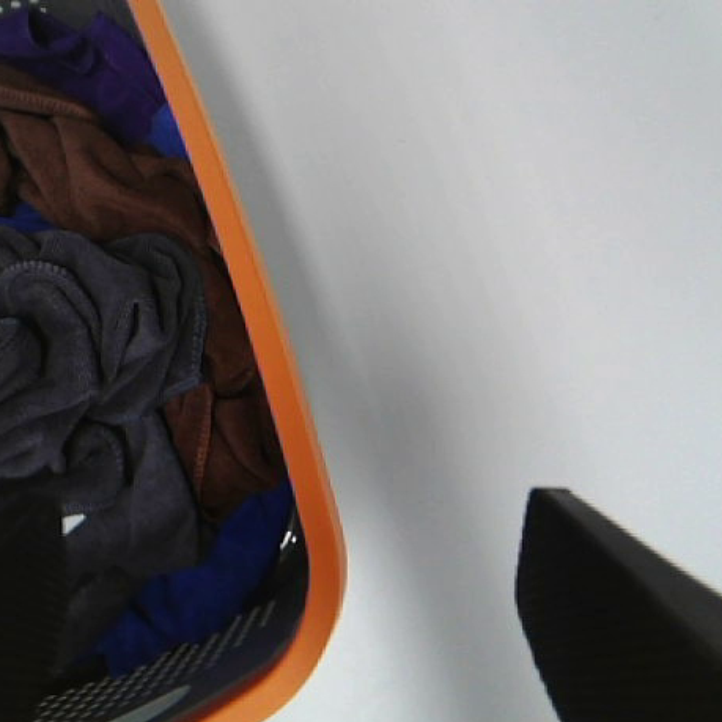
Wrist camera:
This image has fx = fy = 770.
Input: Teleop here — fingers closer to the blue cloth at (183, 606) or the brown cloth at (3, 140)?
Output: The blue cloth.
